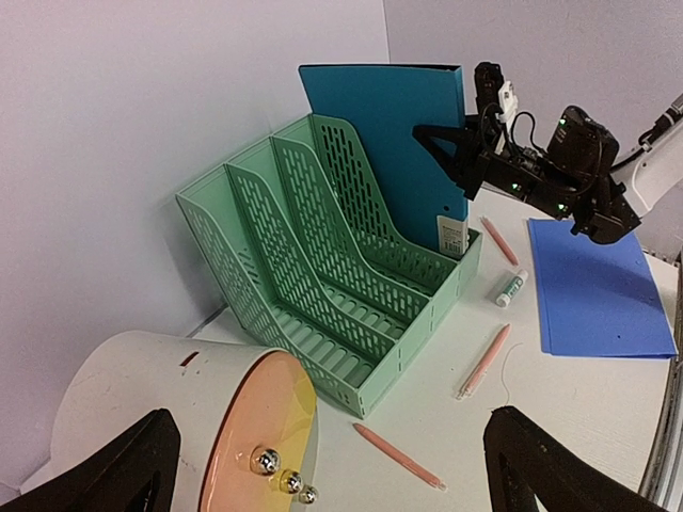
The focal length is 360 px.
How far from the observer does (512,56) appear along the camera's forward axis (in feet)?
1.899

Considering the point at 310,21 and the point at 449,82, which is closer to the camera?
the point at 449,82

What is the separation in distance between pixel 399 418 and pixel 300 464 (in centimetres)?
16.5

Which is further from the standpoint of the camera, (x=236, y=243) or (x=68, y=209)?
(x=236, y=243)

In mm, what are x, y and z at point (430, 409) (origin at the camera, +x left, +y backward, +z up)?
(-132, -439, -212)

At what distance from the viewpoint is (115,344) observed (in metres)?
0.281

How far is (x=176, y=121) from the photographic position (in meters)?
0.464

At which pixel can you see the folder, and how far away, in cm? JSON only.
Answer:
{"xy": [391, 128], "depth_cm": 45.0}

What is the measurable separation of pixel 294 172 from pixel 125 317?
347 millimetres

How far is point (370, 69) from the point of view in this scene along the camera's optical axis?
1.313 feet

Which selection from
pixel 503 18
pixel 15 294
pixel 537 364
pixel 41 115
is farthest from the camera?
pixel 503 18

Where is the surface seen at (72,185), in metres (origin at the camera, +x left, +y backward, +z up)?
(0.331, -0.379, 0.082)

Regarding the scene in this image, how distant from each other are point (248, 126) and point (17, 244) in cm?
39.4

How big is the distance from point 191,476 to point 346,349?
35.5 cm

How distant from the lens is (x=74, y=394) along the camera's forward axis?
24.3cm

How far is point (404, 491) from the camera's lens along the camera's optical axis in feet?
1.192

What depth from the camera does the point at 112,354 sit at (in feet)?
0.883

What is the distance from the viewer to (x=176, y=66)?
428mm
